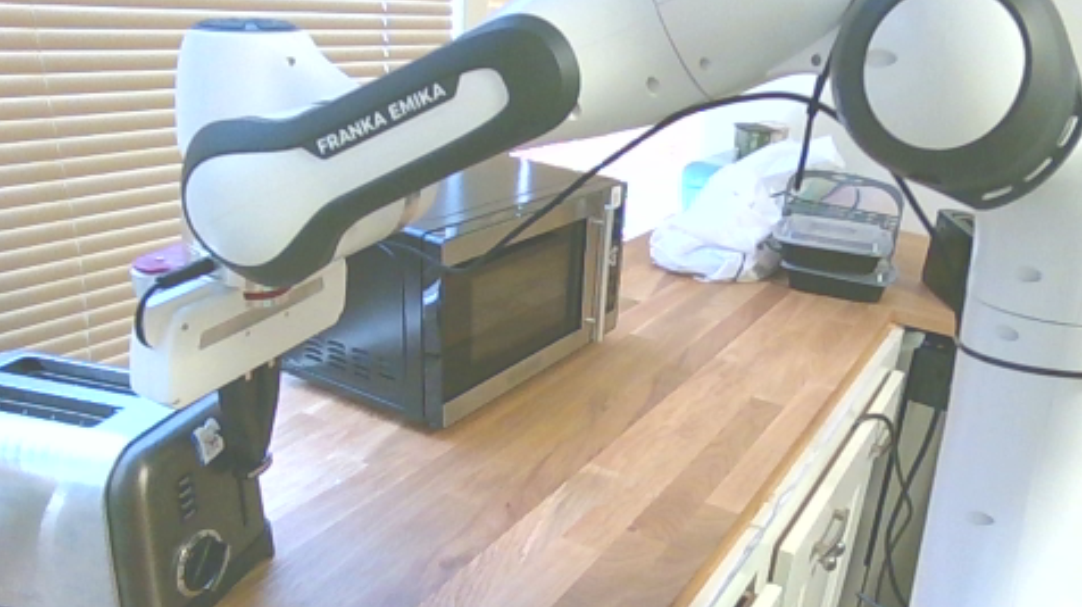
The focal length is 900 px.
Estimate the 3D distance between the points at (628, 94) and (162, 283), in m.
0.35
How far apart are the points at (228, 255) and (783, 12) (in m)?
0.34
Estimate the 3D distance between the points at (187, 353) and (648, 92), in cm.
37.5
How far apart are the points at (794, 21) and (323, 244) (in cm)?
29.1
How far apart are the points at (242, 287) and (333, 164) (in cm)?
19.9
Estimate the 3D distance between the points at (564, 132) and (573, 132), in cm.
0.6
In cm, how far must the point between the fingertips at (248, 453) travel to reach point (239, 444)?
1.9
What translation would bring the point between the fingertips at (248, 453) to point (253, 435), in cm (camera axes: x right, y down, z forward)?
1.4, -1.6, -2.3
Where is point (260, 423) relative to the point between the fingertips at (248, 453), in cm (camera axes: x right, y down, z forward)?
1.7, -2.6, -1.6
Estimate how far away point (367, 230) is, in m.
0.57
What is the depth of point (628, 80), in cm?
48.6
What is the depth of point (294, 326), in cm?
73.3
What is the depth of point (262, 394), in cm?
73.6
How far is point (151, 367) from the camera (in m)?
0.62
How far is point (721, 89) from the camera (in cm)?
49.9
